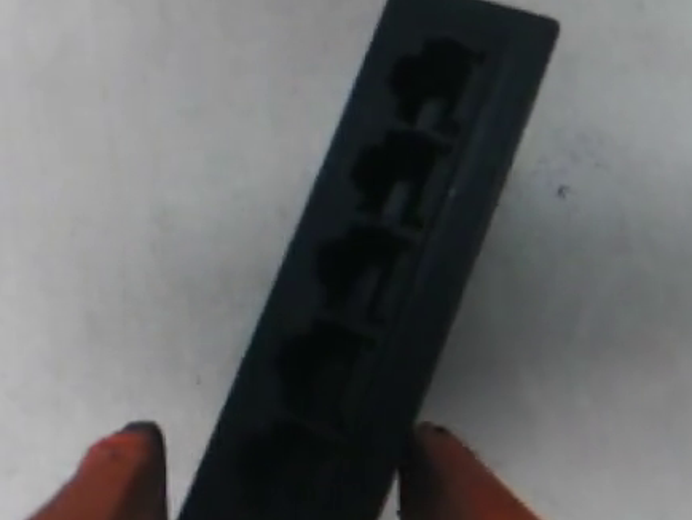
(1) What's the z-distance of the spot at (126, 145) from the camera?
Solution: Close to 16.2 cm.
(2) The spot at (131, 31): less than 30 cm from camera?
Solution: Yes
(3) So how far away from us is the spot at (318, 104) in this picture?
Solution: Approximately 16.0 cm.
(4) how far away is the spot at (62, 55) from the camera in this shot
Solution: Its depth is about 16.8 cm.
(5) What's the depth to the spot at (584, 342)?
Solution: I'd estimate 14.6 cm.
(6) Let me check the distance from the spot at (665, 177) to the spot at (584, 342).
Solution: It's about 3.4 cm.
